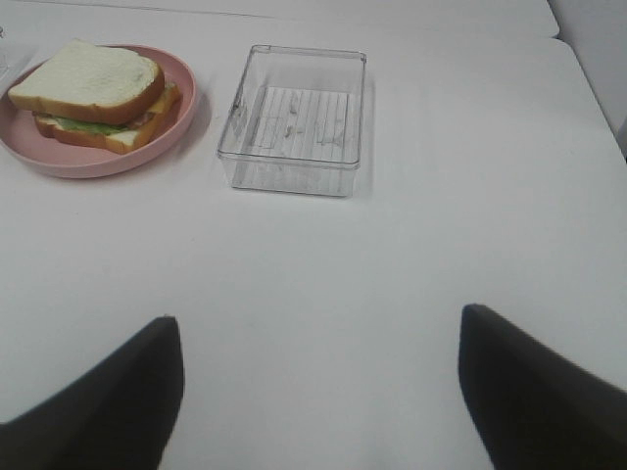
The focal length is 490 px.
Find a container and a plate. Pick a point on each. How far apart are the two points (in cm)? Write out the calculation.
Container: at (290, 139), depth ≈ 53.2 cm
Plate: at (51, 157), depth ≈ 49.8 cm
Gap in the image plane ≈ 24.0 cm
Depth gap = 53.2 − 49.8 = 3.4 cm
Total distance = √(gap in the image plane² + depth gap²) = √(24.0² + 3.4²) = 24.2 cm
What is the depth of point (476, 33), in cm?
67.7
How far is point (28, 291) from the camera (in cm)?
40.4
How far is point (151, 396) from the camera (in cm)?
9.7
